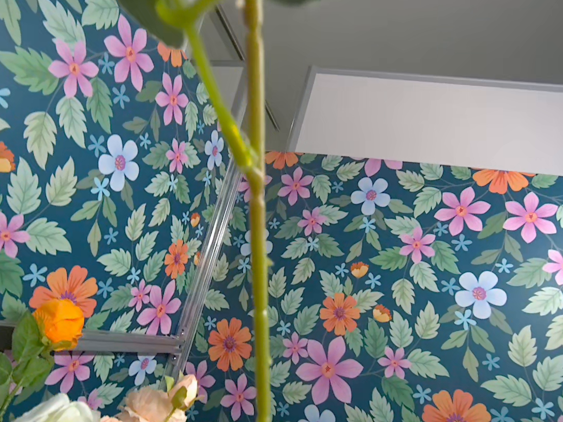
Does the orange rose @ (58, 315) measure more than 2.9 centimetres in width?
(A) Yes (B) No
(A) Yes

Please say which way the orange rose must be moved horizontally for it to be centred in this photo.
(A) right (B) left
(A) right

